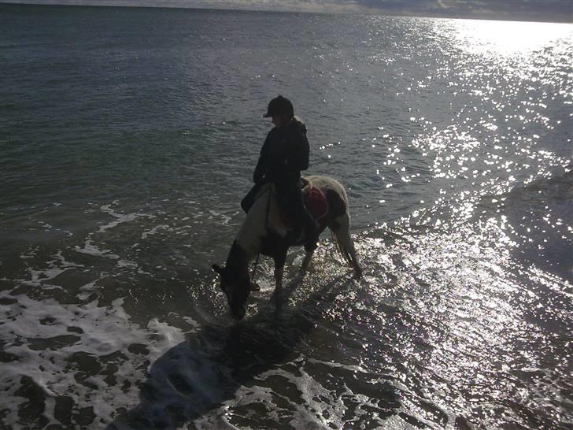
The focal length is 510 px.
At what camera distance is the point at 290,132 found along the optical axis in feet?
22.2

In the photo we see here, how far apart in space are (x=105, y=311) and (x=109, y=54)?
1205 inches

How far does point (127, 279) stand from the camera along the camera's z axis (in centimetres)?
804

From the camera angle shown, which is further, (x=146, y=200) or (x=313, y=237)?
(x=146, y=200)

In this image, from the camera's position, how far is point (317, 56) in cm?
4050

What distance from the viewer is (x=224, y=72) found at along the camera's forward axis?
2956 cm

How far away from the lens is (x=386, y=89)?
27344 millimetres

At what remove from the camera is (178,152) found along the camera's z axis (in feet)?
48.8

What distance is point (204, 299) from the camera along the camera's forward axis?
24.9ft

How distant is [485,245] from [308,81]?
21.0m

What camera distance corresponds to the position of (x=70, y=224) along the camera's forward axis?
988 cm

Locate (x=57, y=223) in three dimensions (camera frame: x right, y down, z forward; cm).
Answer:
(-442, 16, 987)

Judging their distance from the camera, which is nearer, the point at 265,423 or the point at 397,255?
the point at 265,423

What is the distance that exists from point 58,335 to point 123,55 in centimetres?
3139

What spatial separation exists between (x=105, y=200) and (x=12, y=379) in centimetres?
593

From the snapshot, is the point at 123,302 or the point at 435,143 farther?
the point at 435,143

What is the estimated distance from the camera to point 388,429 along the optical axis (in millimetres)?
5141

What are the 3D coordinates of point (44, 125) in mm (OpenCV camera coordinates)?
(-7876, -2907, 16625)

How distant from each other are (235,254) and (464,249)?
494 cm

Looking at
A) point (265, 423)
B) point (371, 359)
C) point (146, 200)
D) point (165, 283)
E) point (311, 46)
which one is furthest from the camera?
point (311, 46)

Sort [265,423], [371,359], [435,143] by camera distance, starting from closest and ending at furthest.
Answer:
[265,423]
[371,359]
[435,143]

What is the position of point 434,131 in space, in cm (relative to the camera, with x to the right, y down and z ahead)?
(541, -303, 1862)

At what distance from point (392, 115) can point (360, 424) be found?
17.4m
